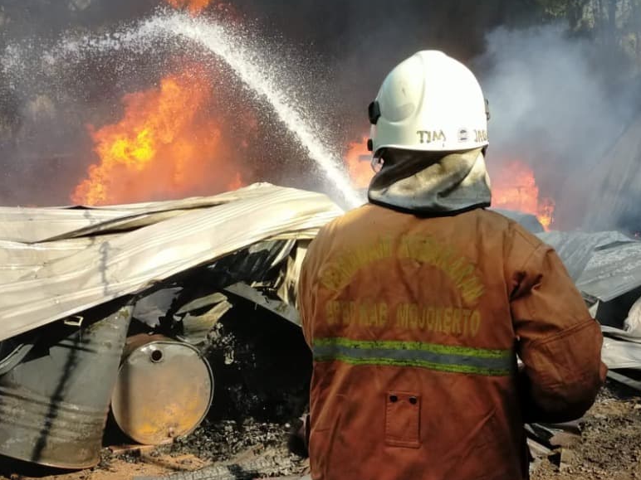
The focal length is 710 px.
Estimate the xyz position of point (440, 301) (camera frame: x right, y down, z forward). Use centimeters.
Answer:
(28, 15, 167)

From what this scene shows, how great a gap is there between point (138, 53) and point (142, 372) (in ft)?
49.0

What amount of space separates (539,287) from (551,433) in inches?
145

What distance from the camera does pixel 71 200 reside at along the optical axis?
1705 cm

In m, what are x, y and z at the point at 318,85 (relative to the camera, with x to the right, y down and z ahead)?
(-0.05, -4.01, 18.36)

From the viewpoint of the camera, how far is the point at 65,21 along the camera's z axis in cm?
1891

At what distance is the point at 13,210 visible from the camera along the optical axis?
5.58 meters

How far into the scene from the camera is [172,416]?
5.21 metres

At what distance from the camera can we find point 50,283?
4.67 metres

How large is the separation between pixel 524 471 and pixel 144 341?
12.8 feet

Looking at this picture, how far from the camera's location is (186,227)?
510 cm

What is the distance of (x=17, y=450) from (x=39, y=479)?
262mm

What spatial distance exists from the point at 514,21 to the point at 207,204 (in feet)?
46.7

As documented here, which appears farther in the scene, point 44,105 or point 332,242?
point 44,105

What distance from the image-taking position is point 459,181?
1.77m

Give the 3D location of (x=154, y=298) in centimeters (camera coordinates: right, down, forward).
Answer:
(-135, 47, 580)

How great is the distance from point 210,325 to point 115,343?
0.86 m

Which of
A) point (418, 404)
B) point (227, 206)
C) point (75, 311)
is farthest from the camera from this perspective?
point (227, 206)

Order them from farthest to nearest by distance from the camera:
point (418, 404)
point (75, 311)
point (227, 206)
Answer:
point (227, 206), point (75, 311), point (418, 404)

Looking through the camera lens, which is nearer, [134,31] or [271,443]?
[271,443]

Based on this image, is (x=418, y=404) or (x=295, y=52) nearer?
(x=418, y=404)

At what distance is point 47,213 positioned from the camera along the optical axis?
5.49m

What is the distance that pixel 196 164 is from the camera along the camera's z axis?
17140 mm
